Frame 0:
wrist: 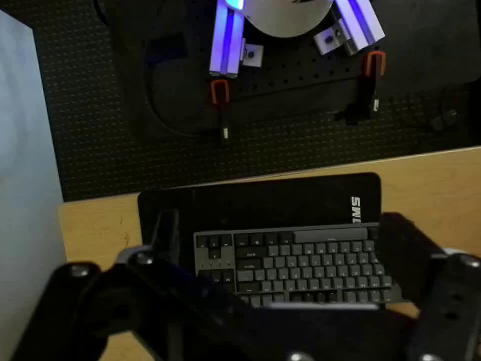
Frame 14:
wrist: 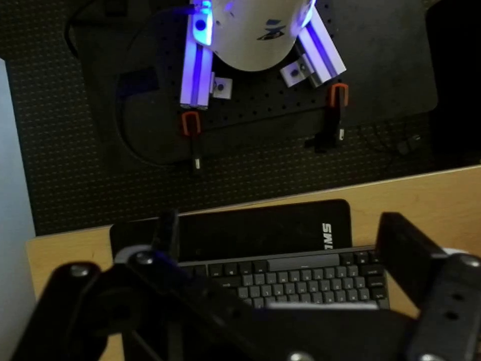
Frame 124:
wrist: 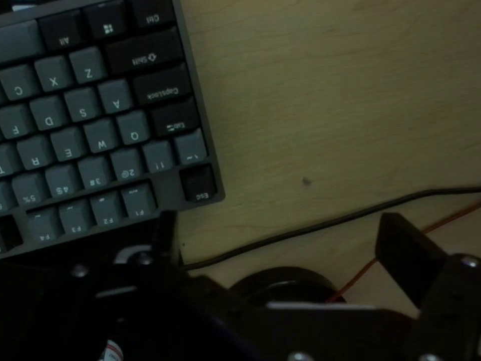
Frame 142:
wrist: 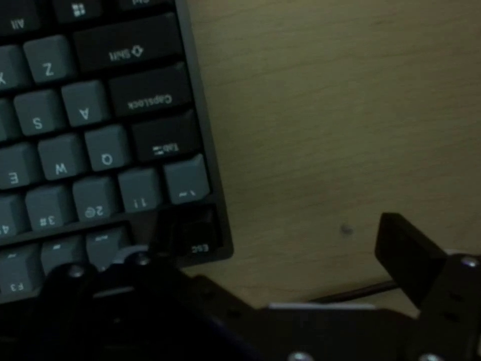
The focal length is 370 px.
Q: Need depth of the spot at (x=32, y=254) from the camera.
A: 15.1 cm
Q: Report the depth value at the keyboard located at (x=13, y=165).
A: 14.5 cm
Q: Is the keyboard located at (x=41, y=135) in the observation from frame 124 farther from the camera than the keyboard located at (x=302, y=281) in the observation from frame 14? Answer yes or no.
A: no
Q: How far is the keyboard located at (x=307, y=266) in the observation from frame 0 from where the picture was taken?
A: 61.3 cm
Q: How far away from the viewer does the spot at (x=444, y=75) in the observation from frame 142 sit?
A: 19.2 cm
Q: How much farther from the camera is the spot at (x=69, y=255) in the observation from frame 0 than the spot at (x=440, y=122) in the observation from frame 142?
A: 43.0 cm
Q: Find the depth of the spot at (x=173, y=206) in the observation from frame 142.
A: 16.1 cm
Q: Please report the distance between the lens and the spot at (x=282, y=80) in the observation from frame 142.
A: 18.3 cm
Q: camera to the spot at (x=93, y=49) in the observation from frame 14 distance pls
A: 61.6 cm
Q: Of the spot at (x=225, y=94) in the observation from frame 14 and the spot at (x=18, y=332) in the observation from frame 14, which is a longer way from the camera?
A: the spot at (x=18, y=332) in the observation from frame 14
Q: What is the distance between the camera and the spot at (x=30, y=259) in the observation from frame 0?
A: 109.9 cm
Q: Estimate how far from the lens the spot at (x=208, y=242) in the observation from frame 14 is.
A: 62.5 cm
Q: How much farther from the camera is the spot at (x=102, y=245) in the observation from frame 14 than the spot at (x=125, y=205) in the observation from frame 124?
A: 38.9 cm
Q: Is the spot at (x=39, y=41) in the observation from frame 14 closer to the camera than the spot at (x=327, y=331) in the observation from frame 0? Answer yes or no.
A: no
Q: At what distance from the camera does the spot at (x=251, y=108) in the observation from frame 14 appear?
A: 63.2 cm
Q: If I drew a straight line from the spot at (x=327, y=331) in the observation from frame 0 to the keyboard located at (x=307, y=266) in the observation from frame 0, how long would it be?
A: 54.1 cm
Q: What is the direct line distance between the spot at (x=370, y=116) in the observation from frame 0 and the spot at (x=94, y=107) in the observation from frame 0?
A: 111.8 cm
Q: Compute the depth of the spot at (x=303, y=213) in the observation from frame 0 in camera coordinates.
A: 63.5 cm
